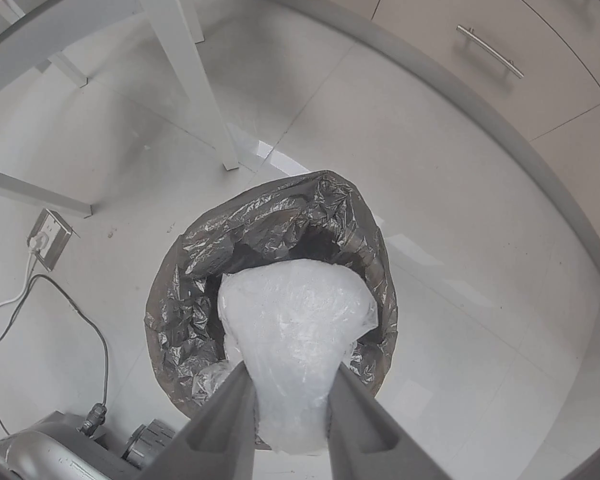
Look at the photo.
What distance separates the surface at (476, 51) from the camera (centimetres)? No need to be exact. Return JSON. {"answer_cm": 35}
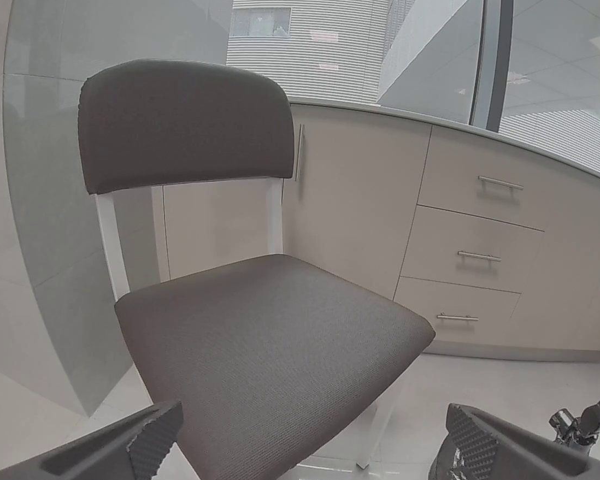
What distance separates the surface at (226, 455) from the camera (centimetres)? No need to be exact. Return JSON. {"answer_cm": 18}
